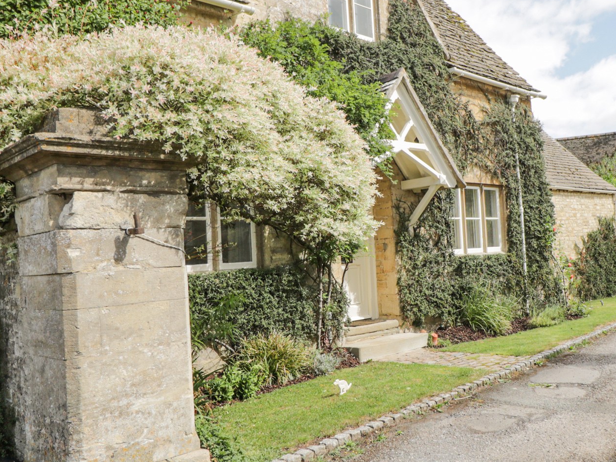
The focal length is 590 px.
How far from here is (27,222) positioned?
504 cm

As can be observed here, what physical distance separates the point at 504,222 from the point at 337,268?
5613 millimetres

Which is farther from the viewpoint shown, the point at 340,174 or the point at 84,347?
the point at 340,174

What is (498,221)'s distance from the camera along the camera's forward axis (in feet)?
45.8

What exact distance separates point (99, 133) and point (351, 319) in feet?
24.8

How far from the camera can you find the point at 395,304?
1146 centimetres

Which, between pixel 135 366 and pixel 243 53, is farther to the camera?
pixel 243 53

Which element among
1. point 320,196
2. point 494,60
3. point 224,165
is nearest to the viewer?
point 224,165

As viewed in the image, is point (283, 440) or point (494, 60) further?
point (494, 60)

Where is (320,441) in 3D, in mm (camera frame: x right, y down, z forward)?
(161, 2112, 6021)

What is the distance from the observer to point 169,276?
16.2 ft

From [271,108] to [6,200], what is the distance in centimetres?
253

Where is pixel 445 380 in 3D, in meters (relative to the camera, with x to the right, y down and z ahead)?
(1.97, 2.10, 8.21)

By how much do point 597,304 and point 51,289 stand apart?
51.4 feet

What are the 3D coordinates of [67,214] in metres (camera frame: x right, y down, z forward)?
(-1.70, -0.13, 4.54)

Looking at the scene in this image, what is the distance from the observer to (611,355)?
9.39 metres

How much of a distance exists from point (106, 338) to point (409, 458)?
9.86ft

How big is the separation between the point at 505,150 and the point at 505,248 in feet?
7.88

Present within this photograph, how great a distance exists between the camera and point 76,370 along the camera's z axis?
14.7 ft

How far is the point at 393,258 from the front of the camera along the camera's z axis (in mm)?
11472

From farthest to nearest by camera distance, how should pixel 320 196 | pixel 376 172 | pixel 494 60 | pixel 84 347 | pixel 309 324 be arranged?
pixel 494 60
pixel 376 172
pixel 309 324
pixel 320 196
pixel 84 347

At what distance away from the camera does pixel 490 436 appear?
6.06m

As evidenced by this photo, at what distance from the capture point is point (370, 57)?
36.9 ft
